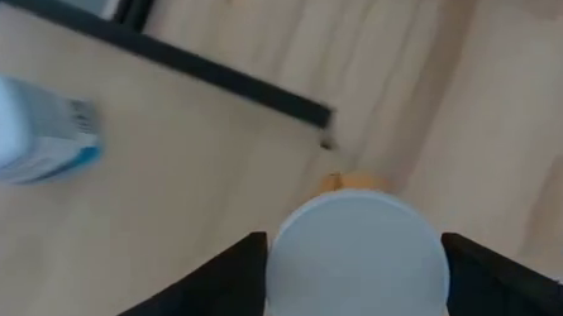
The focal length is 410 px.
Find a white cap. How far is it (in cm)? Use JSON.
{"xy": [358, 268], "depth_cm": 9.6}
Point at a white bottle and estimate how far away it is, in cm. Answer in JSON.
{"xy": [9, 134], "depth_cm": 16.1}
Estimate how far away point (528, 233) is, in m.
0.36
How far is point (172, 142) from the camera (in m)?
0.22
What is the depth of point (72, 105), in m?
0.21
